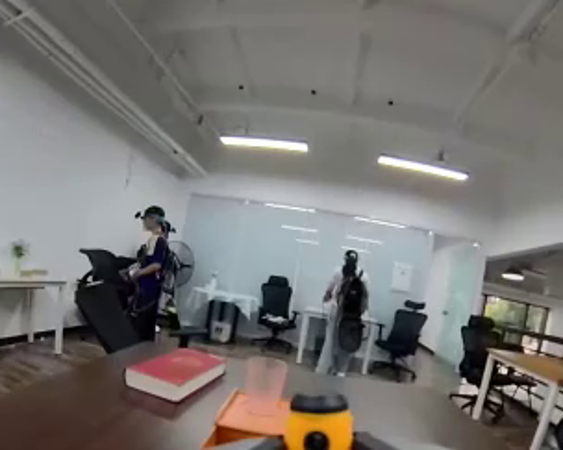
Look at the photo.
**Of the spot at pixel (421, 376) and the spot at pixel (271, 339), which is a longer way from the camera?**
the spot at pixel (271, 339)

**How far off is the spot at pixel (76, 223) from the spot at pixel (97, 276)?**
2.29 m

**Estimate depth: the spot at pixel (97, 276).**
1.18 m

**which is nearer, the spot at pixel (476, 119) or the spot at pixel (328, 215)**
the spot at pixel (476, 119)

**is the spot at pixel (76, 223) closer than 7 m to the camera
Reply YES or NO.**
YES

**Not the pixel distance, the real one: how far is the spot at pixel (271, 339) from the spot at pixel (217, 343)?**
0.79 m

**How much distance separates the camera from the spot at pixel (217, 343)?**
3.58 m

